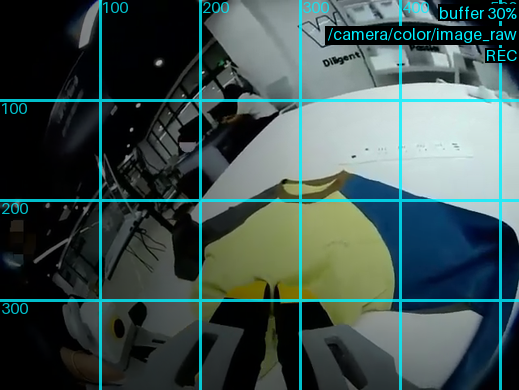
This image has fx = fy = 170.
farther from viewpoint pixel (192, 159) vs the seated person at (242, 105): pixel (192, 159)
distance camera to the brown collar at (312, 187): 0.29 meters
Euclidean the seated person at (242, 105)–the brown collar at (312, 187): 1.83 meters
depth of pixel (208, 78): 2.74 meters
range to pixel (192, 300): 0.19 meters
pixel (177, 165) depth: 2.39 meters
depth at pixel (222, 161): 1.99 meters
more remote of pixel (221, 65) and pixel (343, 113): pixel (221, 65)
